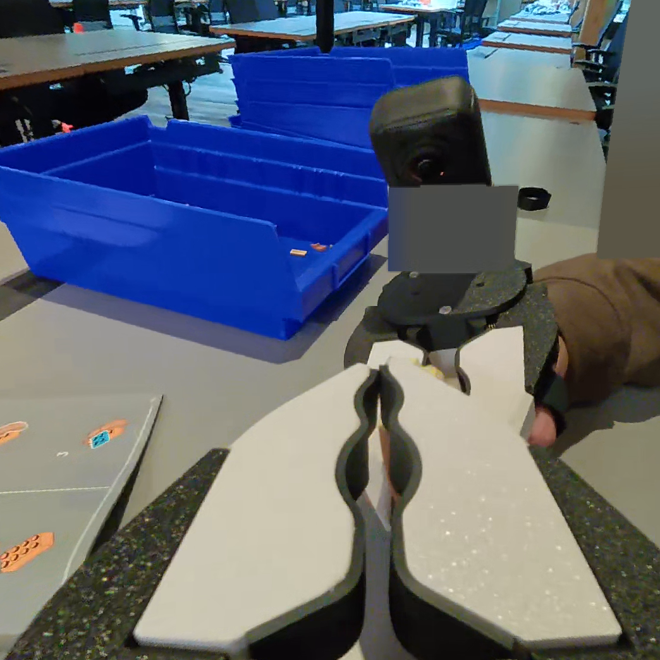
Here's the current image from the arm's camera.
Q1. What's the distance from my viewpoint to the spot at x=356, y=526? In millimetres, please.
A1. 76 mm

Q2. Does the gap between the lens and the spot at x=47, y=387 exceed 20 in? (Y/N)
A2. N

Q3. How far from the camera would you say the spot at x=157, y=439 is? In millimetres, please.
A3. 328 mm

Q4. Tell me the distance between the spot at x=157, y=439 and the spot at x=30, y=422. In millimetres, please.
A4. 83 mm

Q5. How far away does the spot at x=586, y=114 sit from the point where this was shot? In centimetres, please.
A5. 163.6 cm

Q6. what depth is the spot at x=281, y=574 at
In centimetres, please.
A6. 6.8 cm

